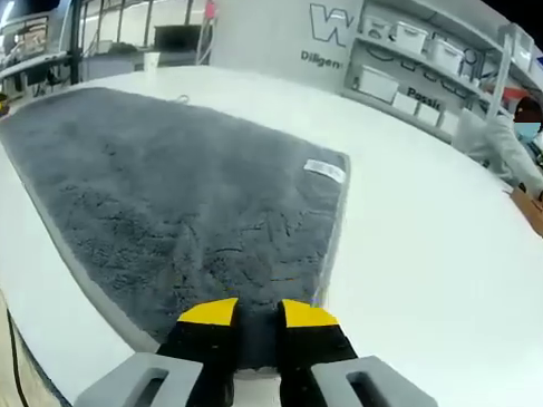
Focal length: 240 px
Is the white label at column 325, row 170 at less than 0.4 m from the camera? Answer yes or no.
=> yes
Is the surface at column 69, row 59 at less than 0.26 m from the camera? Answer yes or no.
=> no
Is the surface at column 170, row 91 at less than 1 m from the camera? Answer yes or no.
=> yes
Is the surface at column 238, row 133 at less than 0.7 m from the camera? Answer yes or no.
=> yes
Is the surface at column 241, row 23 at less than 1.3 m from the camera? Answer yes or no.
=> no
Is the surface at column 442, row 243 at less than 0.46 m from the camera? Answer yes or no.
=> yes
